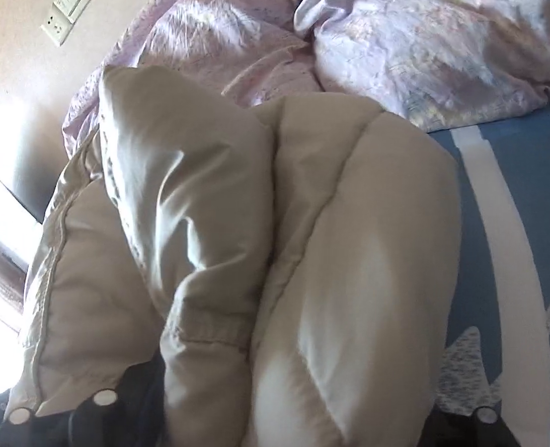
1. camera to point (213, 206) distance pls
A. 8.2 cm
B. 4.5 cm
A
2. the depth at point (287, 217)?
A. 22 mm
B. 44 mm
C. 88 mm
C
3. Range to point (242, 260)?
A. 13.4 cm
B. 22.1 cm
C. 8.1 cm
C
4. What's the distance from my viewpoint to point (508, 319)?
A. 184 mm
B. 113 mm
B
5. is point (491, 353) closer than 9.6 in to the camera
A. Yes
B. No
A
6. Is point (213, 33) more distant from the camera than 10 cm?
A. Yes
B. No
A
